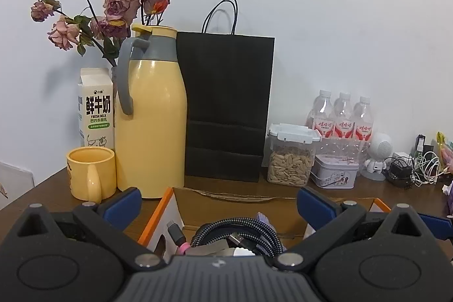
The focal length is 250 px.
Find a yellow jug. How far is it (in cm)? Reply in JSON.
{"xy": [151, 98], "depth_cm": 38.9}
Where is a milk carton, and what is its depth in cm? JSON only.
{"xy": [95, 86], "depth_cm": 46.7}
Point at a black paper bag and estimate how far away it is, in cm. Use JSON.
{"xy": [225, 70], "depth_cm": 51.4}
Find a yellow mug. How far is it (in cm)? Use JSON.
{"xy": [91, 166], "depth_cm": 35.8}
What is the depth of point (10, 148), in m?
0.705
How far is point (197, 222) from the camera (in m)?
0.342
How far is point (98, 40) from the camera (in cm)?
51.9
